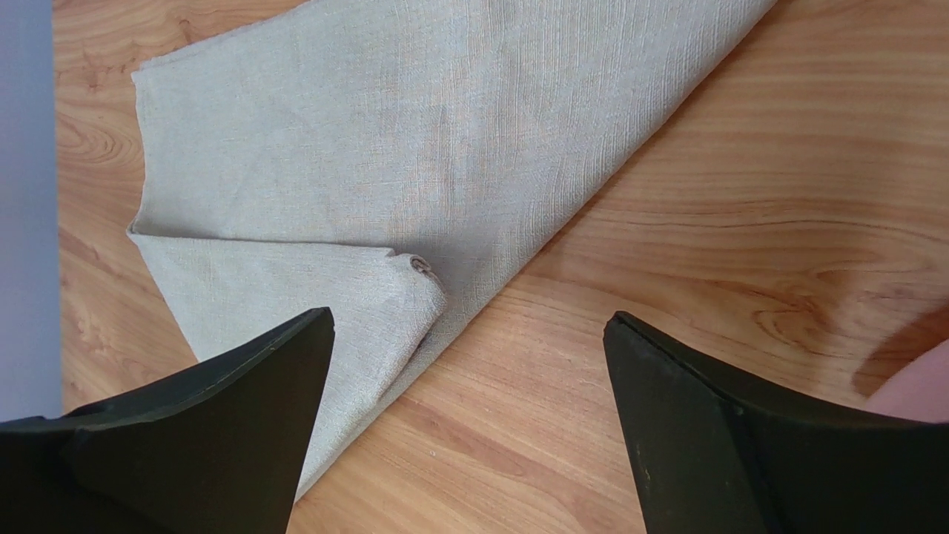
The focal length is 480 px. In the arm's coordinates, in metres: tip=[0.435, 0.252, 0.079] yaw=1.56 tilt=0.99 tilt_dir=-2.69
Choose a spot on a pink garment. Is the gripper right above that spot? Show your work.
Pink garment: at (910, 397)
Where the gripper would land: (548, 303)
Error right in the picture ≈ 0.111 m
Error up in the picture ≈ -0.020 m
Picture right, in the arm's axes = (cos(yaw), sin(yaw)) = (cos(1.56), sin(1.56)) = (0.011, 1.000)
Picture up, in the arm's axes = (-sin(yaw), cos(yaw)) = (-1.000, 0.011)
Move = error right × picture right + error up × picture up = 0.111 × (0.011, 1.000) + (-0.020) × (-1.000, 0.011) = (0.021, 0.111) m
Target = tip + move = (0.435, 0.252) + (0.021, 0.111) = (0.456, 0.363) m
Length of the move = √(0.021² + 0.111²) = 0.113 m
Lined up (within 0.02 m)? 0.113 ≥ 0.02, so no
